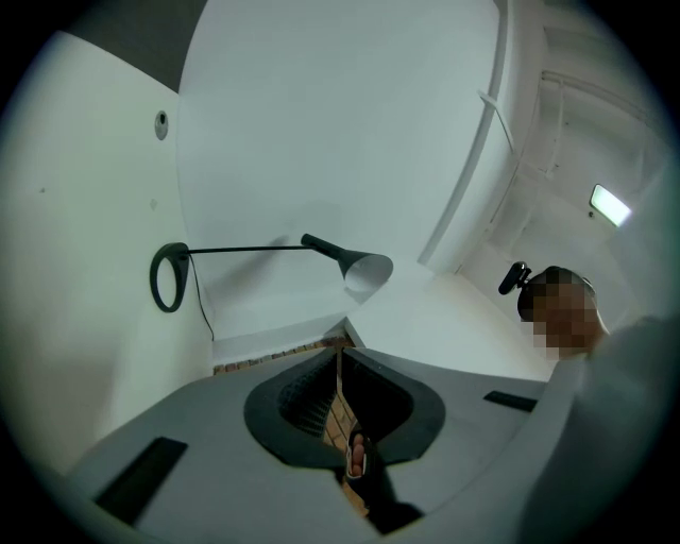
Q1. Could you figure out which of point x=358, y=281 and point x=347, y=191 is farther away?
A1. point x=347, y=191

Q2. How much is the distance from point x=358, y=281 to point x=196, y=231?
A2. 51.3 cm

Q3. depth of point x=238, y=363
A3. 58.7 cm

